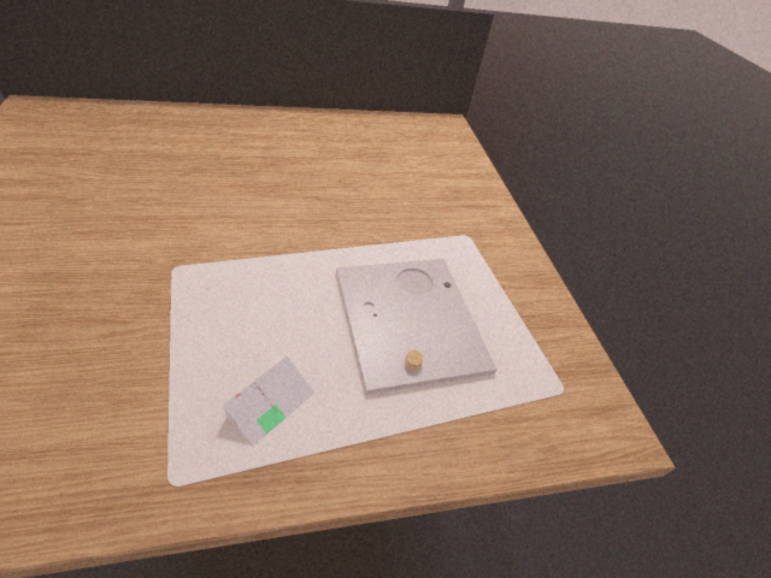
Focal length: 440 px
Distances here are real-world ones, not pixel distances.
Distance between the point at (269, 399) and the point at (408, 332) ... 195 mm
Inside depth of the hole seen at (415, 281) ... 4 mm
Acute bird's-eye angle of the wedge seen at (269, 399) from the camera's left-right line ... 50°
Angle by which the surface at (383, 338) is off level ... 0°
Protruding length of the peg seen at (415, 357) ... 12 mm
